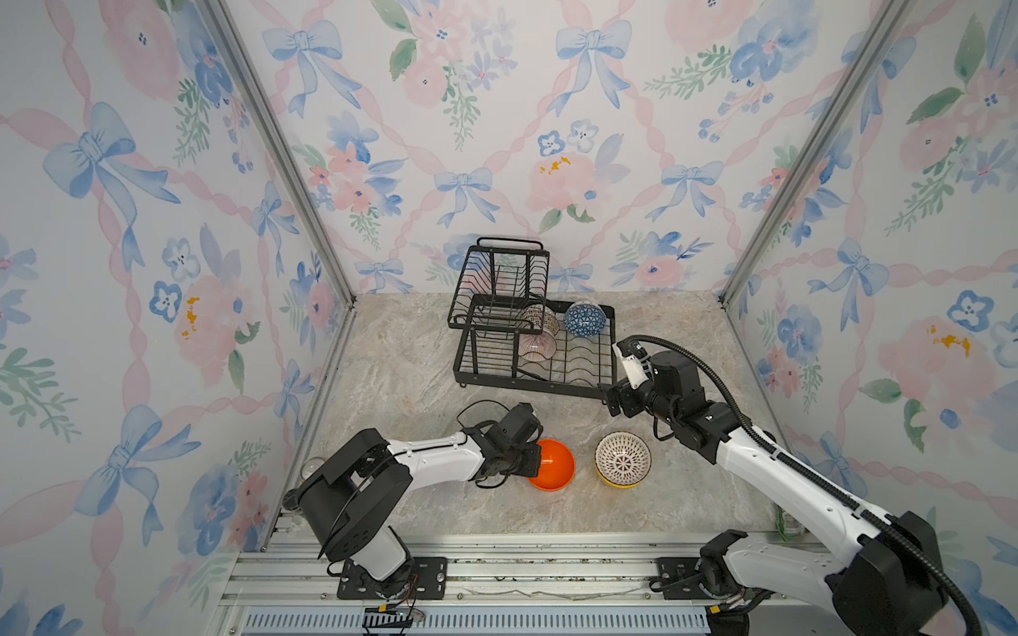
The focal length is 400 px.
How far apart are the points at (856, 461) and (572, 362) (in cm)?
62.2
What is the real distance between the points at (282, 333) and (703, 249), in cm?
113.0
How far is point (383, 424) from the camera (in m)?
0.96
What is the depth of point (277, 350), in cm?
90.0
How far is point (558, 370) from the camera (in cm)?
106.2
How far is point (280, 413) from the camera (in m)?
0.91
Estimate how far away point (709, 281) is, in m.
1.24
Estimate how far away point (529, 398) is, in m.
1.00
